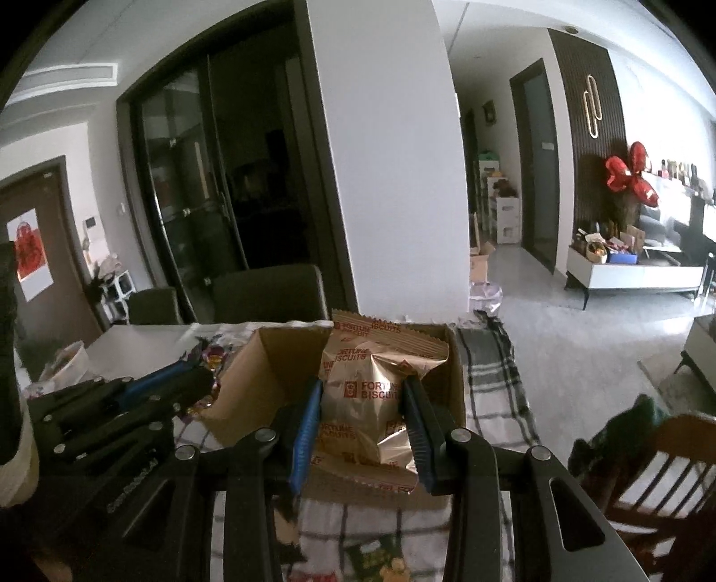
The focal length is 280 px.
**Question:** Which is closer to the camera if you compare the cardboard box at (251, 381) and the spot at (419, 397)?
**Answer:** spot at (419, 397)

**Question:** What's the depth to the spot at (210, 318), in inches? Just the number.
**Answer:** 74.4

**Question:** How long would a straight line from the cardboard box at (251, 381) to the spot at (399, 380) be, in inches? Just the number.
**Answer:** 9.6

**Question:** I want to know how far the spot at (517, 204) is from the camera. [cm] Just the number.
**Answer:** 276.6

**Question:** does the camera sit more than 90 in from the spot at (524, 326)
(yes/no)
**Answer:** No

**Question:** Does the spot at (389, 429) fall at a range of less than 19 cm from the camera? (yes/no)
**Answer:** Yes

